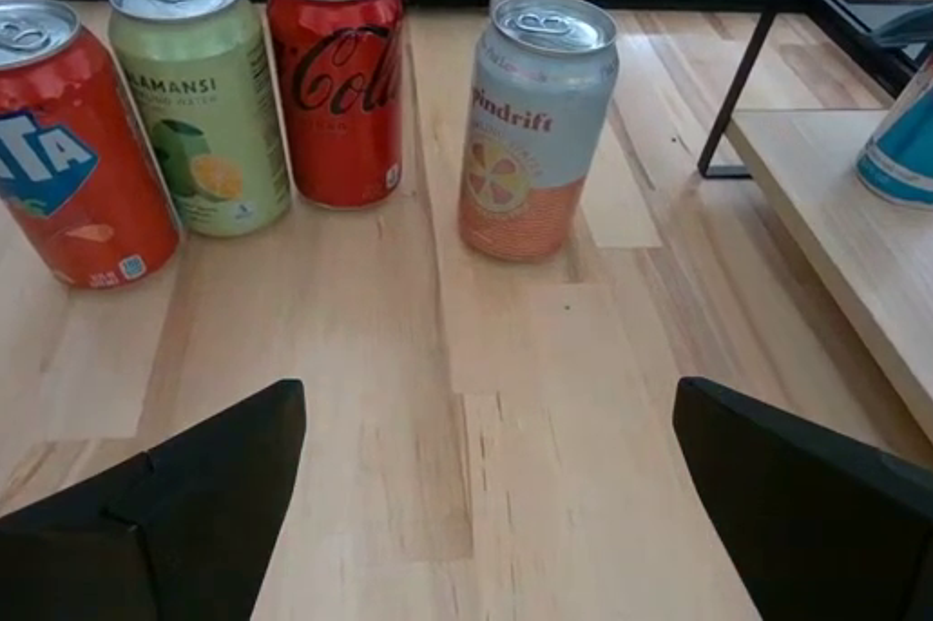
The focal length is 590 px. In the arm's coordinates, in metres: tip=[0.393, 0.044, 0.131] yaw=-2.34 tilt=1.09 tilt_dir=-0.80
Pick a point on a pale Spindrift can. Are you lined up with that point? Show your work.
Pale Spindrift can: pixel (535, 124)
Spot straight below the gripper: (447, 610)
Offset right in the picture ≈ 0.033 m
Offset up in the picture ≈ 0.171 m
Picture right, in the arm's axes = (cos(yaw), sin(yaw)) = (cos(-2.34), sin(-2.34)) = (-0.696, -0.718)
Picture up, in the arm's axes = (-sin(yaw), cos(yaw)) = (0.718, -0.696)
Move = offset right · picture right + offset up · picture up = 0.033 · (-0.696, -0.718) + 0.171 · (0.718, -0.696) = (0.100, -0.143) m
Target = tip + move = (0.393, 0.044) + (0.100, -0.143) = (0.493, -0.099) m
Length of the move = √(0.100² + (-0.143)²) = 0.174 m
Lined up (within 0.02 m)? 0.174 ≥ 0.02, so no
